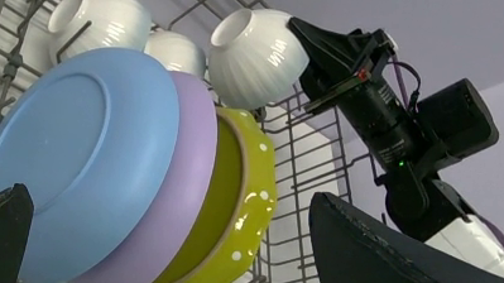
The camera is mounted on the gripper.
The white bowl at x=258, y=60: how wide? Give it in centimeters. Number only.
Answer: 9.6
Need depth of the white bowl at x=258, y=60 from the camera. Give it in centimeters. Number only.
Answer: 49.0
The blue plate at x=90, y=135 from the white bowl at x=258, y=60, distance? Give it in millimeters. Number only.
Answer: 221
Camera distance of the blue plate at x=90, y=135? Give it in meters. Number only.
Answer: 0.333
